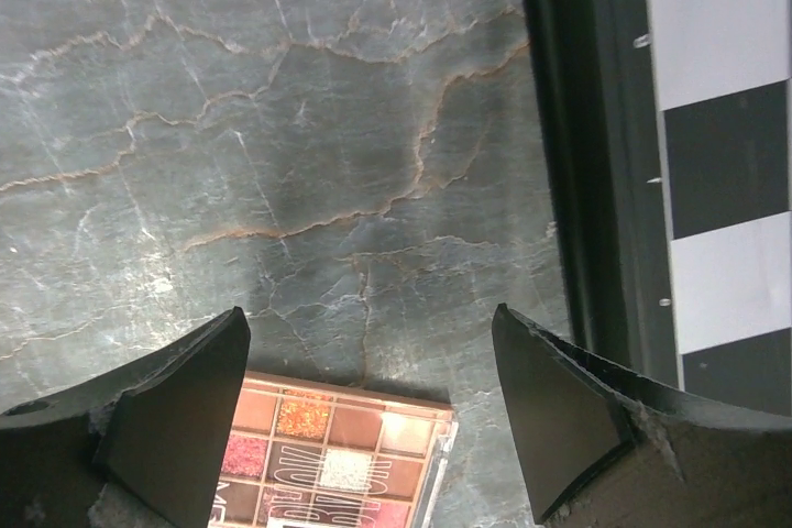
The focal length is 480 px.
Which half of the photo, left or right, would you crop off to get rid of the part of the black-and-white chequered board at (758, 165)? right
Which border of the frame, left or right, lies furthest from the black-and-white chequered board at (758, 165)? left
